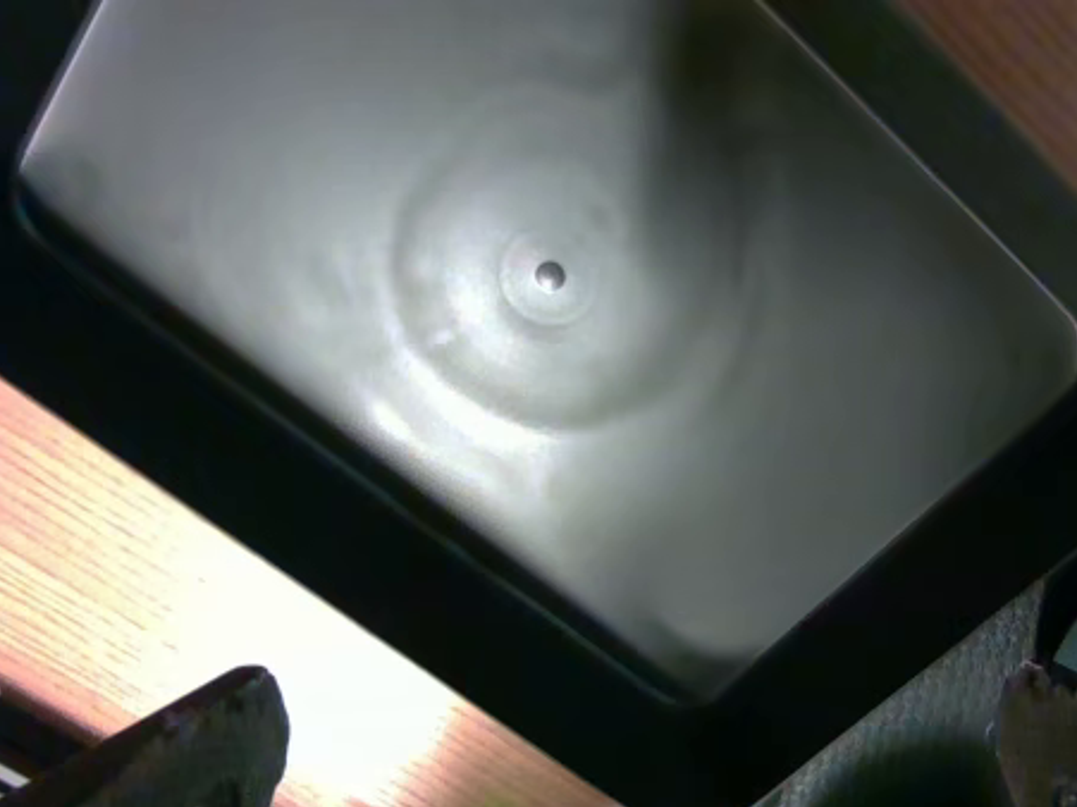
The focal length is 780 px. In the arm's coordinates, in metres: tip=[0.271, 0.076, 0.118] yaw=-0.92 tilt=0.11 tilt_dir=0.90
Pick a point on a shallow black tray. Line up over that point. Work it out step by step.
Shallow black tray: pixel (688, 760)
Where the gripper would land: (654, 395)
Gap right in the image ≈ 0.013 m
Gap up in the image ≈ -0.110 m
Image right, in the arm's axes = (cos(yaw), sin(yaw)) = (cos(-0.92), sin(-0.92)) = (0.606, -0.796)
Image up, in the arm's axes = (-sin(yaw), cos(yaw)) = (0.796, 0.606)
Move = gap right * image right + gap up * image up = 0.013 * (0.606, -0.796) + (-0.110) * (0.796, 0.606) = (-0.080, -0.077) m
New position = tip + move = (0.271, 0.076) + (-0.080, -0.077) = (0.191, -0.001) m
Distance to move = sqrt((-0.080)^2 + (-0.077)^2) = 0.111 m
Lined up already (within 0.02 m)? 0.111 >= 0.02, so no
